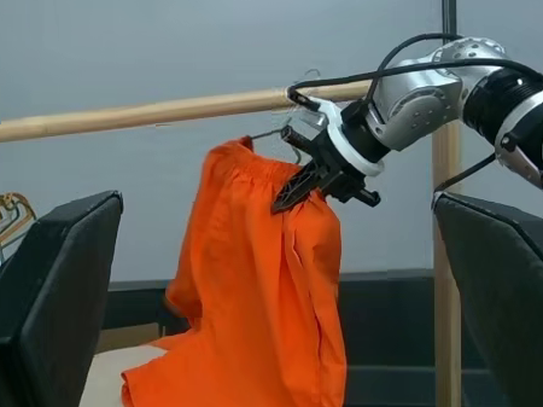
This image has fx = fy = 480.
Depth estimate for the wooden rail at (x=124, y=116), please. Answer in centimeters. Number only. 62.2
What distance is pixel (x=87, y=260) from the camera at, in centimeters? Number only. 8.0
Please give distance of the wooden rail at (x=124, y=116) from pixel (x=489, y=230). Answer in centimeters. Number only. 59.5
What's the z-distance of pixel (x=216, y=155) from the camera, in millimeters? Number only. 577
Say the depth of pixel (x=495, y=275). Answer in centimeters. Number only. 8.8
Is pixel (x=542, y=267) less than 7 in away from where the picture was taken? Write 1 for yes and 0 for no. 1
